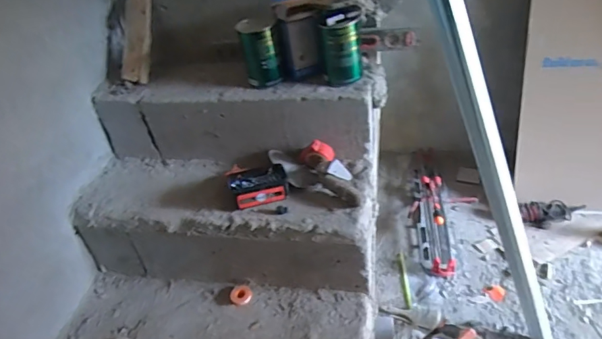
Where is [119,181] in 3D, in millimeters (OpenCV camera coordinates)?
(-509, 33, 1245)

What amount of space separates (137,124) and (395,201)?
54.38 inches

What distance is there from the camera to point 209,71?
1.206 m

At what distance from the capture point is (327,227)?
39.92 inches

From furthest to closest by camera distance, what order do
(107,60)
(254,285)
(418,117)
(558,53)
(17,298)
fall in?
1. (418,117)
2. (558,53)
3. (107,60)
4. (254,285)
5. (17,298)

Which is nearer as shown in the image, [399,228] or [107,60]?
[107,60]

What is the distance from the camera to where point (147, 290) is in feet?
4.075

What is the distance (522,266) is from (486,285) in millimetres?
442

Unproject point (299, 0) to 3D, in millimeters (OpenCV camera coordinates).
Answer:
(-4, -427, 1121)

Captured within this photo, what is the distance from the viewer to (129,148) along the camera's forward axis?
1312 mm

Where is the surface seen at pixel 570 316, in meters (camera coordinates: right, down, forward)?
(0.965, 0.526, 1.588)

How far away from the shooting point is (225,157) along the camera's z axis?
129.0cm

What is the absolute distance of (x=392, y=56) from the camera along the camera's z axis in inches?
87.37

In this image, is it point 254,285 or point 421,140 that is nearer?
point 254,285

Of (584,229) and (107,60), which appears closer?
(107,60)

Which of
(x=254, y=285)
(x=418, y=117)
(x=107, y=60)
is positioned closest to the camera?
(x=254, y=285)

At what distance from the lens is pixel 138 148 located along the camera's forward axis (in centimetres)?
130.6

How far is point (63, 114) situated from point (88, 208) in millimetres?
252

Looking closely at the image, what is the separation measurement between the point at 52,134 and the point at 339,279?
0.803m

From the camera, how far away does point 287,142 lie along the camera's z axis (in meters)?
1.193

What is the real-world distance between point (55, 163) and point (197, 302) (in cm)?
50.6

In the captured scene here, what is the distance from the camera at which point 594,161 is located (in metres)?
2.029

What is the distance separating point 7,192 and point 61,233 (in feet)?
0.671
